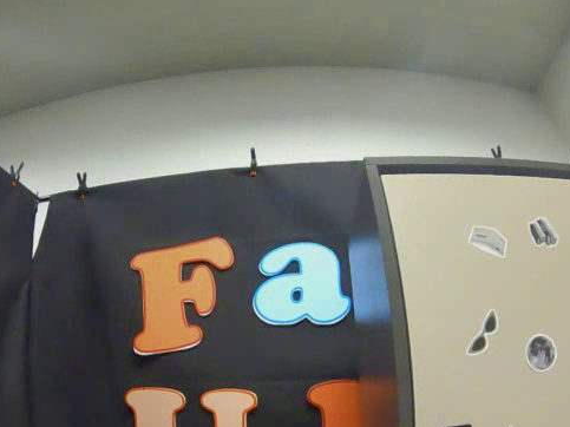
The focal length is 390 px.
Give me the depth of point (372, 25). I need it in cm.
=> I'd say 202.8 cm.
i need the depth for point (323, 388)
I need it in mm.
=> The camera is 671 mm from point (323, 388).
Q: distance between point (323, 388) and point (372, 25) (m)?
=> About 2.258 m.
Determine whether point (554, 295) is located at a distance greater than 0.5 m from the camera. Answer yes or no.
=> no
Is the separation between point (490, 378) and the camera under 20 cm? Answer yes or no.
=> no
